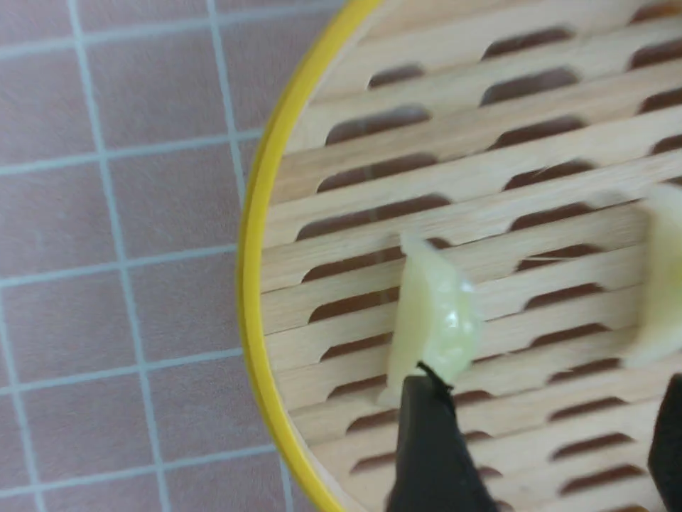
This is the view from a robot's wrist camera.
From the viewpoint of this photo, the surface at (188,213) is 8.7 in away.
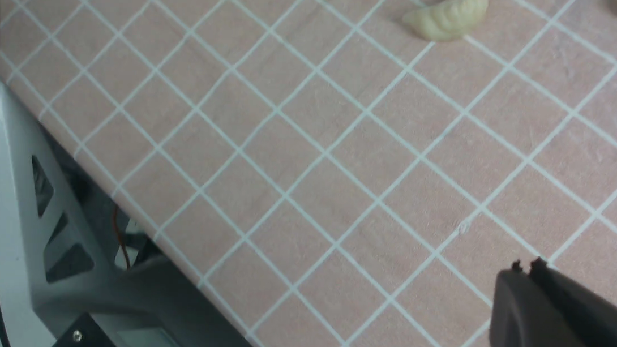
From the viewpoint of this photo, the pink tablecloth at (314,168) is 13.4 in away.
